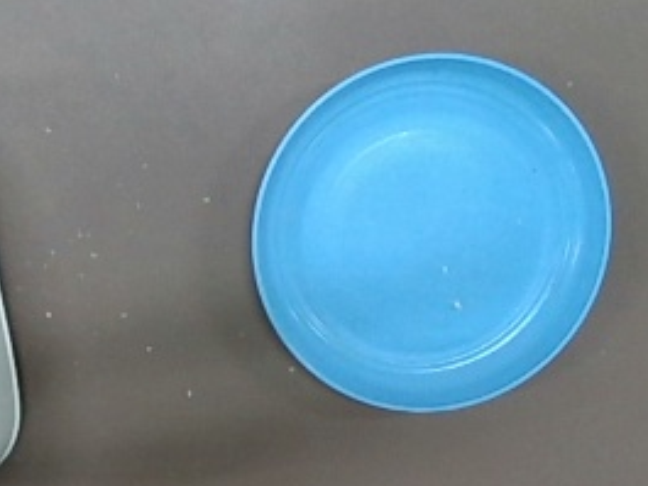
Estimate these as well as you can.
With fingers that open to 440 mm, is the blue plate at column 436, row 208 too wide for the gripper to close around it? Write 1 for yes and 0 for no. 0
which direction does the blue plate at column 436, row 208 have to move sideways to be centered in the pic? left
